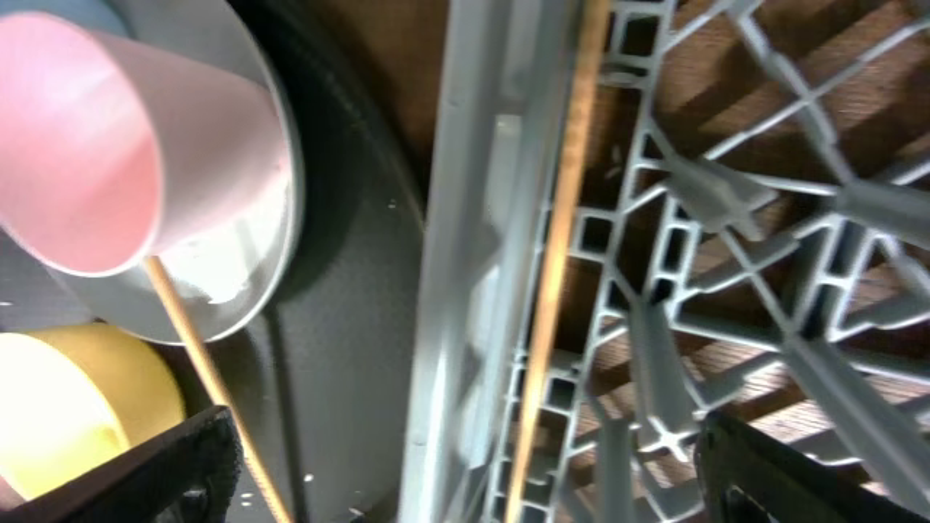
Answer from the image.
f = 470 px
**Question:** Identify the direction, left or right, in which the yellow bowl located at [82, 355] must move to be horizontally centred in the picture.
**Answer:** right

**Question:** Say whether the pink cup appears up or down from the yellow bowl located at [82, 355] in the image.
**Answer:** up

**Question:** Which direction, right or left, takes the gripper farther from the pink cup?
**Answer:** right

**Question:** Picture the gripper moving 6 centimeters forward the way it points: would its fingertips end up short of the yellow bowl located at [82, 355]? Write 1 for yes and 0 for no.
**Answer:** 1

